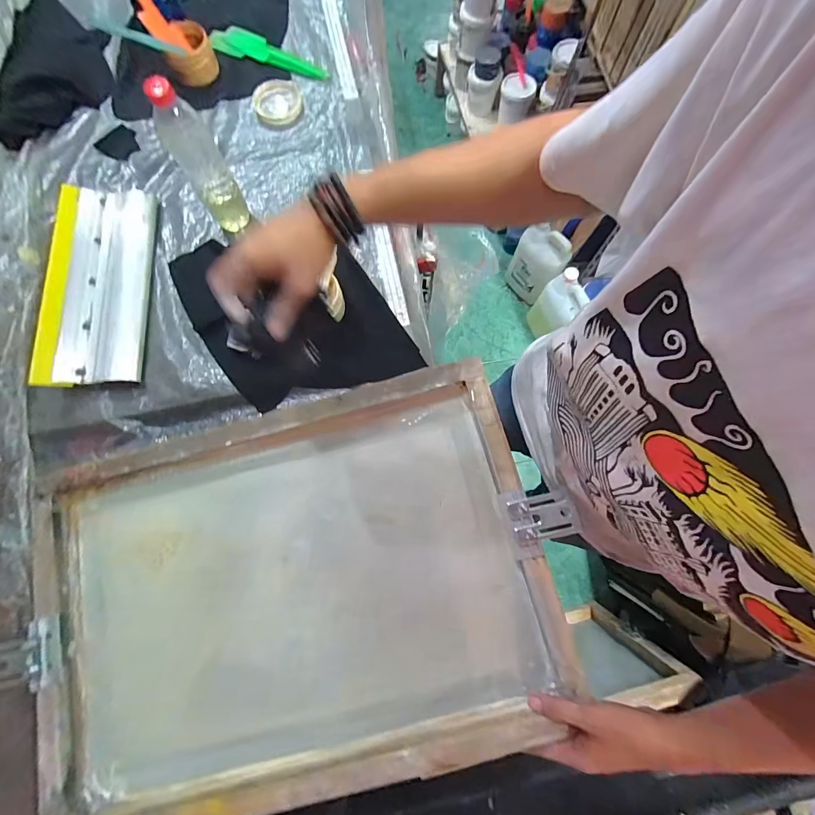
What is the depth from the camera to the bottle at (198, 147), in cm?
58.4
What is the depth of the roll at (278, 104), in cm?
75.8
